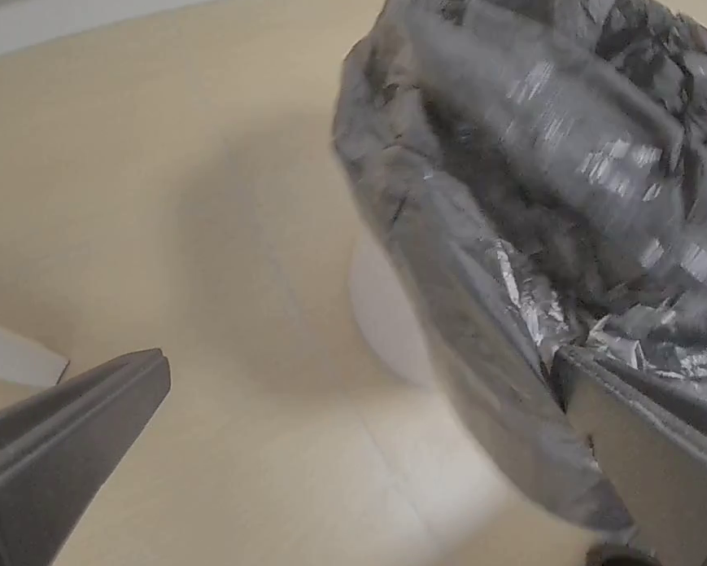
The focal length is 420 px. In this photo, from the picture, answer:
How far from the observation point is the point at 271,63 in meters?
0.403

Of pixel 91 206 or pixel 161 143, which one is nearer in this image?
pixel 91 206

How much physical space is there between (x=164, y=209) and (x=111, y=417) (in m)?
0.293

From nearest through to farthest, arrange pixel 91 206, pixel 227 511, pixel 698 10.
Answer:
1. pixel 227 511
2. pixel 91 206
3. pixel 698 10

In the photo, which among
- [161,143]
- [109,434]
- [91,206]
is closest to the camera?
[109,434]

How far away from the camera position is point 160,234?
330 mm

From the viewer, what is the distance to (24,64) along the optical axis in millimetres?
338

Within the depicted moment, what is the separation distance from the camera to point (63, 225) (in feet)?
1.026

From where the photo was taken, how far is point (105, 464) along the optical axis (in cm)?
7.8

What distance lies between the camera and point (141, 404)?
3.59 inches

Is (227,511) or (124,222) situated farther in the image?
(124,222)

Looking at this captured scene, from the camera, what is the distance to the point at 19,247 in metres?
0.299

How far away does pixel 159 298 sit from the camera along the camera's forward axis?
0.317 metres

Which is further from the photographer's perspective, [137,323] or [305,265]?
[305,265]

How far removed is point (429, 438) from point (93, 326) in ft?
0.876

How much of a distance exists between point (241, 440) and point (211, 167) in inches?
8.86

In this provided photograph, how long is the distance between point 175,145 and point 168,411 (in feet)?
0.743

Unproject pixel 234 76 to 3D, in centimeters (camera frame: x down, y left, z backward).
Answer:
(-20.7, 12.6, -38.8)

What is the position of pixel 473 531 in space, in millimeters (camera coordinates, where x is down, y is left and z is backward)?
(197, -90, -316)

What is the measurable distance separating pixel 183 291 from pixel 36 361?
0.119m

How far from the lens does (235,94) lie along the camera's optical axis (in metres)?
0.382

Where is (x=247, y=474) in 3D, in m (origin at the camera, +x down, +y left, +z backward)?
(0.138, 0.073, -0.298)

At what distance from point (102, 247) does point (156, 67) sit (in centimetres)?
20.1
